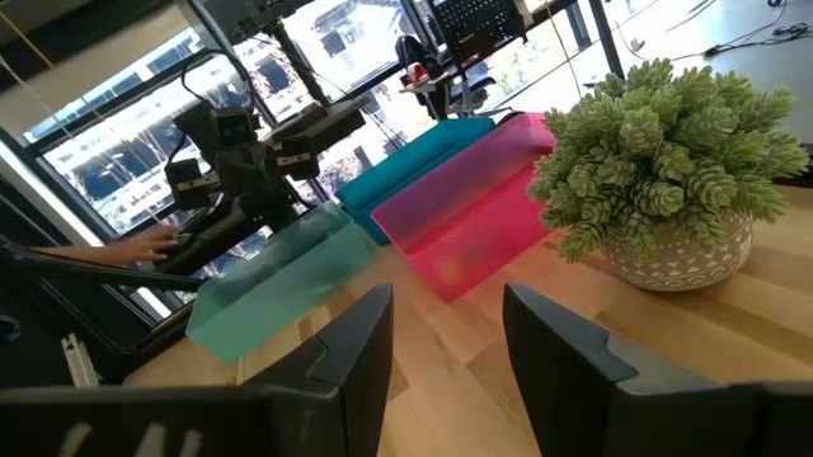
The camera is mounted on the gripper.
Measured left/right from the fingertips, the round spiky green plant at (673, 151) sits 12.8 centimeters to the right.
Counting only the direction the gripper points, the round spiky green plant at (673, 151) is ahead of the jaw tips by 12.4 centimeters.
